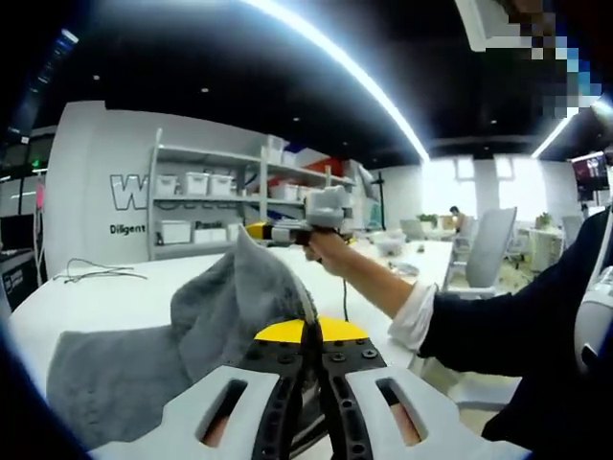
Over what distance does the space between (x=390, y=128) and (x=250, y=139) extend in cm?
267.3

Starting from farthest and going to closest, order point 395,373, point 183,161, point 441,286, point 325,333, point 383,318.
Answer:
point 183,161, point 441,286, point 383,318, point 325,333, point 395,373

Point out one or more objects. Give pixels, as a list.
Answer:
- white table (115,302)

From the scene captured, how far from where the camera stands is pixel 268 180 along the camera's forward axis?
3.545m

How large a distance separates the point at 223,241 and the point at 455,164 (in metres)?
5.590

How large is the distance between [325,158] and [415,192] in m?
2.572

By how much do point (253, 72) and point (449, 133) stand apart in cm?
401.6

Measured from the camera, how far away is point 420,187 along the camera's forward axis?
4824 millimetres

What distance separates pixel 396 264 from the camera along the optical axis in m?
0.670

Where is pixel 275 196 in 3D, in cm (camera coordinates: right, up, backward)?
(-56.7, 53.5, -323.0)

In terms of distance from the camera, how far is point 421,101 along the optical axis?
242.8cm

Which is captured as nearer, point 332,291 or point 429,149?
point 332,291

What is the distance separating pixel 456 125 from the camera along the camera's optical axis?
2.901 meters

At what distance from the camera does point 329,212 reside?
344mm

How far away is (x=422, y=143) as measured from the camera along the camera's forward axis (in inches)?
157.75

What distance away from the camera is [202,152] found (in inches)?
80.50

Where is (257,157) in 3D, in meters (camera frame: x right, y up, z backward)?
(-0.772, 1.049, -2.754)

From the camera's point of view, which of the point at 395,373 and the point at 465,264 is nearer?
the point at 395,373
